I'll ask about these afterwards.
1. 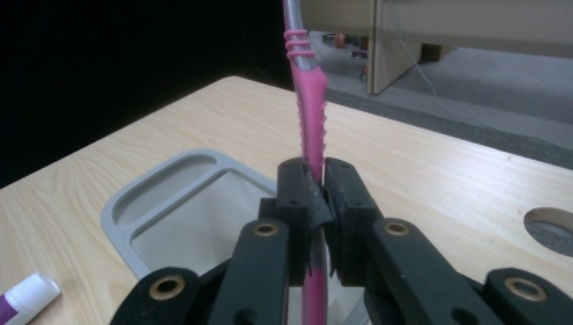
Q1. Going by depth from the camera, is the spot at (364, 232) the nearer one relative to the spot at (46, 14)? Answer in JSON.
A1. {"value": true}

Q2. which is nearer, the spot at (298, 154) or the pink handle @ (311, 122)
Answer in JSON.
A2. {"value": "pink handle @ (311, 122)"}

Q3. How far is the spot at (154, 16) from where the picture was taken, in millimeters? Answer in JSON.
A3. {"value_mm": 608}

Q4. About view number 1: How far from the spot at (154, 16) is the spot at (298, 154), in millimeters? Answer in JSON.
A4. {"value_mm": 479}

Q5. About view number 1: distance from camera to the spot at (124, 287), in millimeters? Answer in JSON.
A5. {"value_mm": 254}

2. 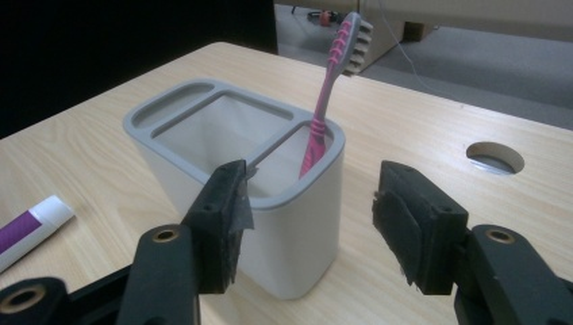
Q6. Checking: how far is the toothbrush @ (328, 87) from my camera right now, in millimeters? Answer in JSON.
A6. {"value_mm": 162}

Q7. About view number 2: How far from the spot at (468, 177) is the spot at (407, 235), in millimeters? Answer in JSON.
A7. {"value_mm": 245}

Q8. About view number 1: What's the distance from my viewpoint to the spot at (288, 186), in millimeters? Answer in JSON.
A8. {"value_mm": 85}

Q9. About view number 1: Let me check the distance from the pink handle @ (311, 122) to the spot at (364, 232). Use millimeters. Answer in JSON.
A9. {"value_mm": 37}

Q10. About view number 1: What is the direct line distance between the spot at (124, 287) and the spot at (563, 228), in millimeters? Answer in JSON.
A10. {"value_mm": 383}

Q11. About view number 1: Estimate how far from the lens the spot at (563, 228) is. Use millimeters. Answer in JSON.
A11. {"value_mm": 251}

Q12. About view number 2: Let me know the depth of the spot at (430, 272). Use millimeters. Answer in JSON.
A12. {"value_mm": 72}

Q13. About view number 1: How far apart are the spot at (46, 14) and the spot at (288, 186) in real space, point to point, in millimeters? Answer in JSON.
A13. {"value_mm": 602}

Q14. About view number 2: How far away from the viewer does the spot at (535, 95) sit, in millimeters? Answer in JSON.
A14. {"value_mm": 1449}

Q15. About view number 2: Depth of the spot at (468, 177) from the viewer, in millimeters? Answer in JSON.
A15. {"value_mm": 280}

